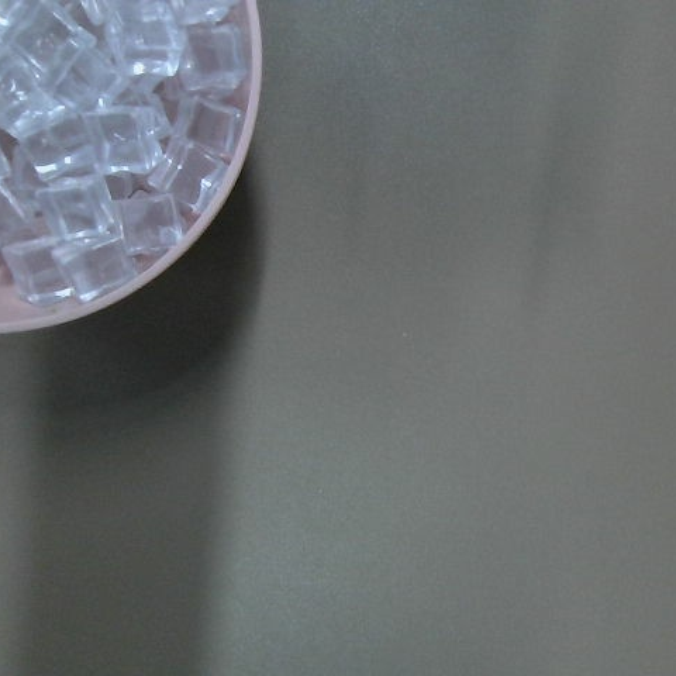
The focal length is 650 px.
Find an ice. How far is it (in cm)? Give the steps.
Position in the image: (96, 264)
Opposite edges: (66, 278), (124, 247)
Apparent size = sqrt((124 - 66)^2 + (278 - 247)^2) = 66 px
True size ≈ 2.6 cm
Distance = focal length * true size / apparent size = 650 * 2.6 / 66 = 25.6 cm
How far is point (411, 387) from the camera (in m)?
0.349
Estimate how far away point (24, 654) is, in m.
0.336
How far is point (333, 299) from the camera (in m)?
0.341
